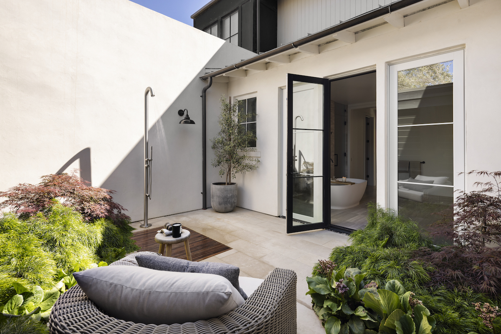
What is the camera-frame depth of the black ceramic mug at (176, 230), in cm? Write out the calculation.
Opposite edges: (176, 222), (177, 237)
True size across the view ≈ 13.2 cm
Size in the image = √((177 - 176)² + (237 - 222)²) = 15 px
Focal length ≈ 260 px
Depth = focal length · true size / size in the image = 260 · 13.2 / 15 = 228.8 cm
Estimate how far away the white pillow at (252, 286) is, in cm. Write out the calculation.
Opposite edges: (238, 279), (264, 279)
True size across the view ≈ 15.6 cm
Size in the image = 264 - 238 = 26 px
Depth = focal length · true size / size in the image = 260 · 15.6 / 26 = 156.0 cm
